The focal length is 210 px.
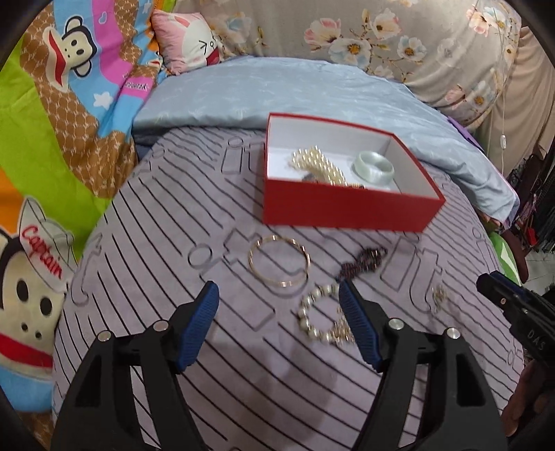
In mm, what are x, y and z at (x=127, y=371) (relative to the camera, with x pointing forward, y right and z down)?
(55, -61, 60)

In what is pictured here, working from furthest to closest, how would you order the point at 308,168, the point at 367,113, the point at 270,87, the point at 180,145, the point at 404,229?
the point at 270,87 > the point at 367,113 > the point at 180,145 > the point at 308,168 > the point at 404,229

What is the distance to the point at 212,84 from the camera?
20.01 inches

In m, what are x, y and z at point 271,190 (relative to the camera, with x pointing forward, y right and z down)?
(0.201, -0.006, -0.034)

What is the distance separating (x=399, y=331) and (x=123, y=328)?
0.712 ft

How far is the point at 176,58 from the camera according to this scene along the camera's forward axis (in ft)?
1.935

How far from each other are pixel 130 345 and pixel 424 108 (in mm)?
1242

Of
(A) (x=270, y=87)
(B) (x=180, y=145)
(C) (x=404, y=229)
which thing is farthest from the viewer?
(A) (x=270, y=87)

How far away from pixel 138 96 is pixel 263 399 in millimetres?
627

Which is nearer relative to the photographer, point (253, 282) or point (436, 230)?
point (253, 282)

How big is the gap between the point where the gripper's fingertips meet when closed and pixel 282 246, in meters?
0.098

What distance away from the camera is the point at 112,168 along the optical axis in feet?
0.971

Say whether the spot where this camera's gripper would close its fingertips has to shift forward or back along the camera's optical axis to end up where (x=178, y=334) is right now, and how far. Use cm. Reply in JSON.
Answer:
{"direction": "back", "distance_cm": 6.1}

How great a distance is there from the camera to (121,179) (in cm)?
33.4

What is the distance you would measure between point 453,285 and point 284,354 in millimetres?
235

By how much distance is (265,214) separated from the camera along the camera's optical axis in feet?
0.751

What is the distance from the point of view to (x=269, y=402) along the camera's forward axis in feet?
0.421

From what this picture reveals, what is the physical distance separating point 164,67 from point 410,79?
1.231 metres

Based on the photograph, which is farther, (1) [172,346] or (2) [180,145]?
(2) [180,145]

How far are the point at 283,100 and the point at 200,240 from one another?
393 millimetres

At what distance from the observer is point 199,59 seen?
2.186 feet

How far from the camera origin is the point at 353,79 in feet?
2.505

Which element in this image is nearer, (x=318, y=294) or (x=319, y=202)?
(x=318, y=294)

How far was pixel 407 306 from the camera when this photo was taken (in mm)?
190

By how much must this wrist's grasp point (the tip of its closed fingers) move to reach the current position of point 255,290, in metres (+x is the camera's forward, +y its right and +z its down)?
(0.062, -0.020, 0.026)

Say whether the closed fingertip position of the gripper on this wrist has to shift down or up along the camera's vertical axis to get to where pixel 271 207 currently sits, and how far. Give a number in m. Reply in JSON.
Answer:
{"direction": "up", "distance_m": 0.054}

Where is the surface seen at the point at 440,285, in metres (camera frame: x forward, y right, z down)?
(0.205, 0.207, 0.076)
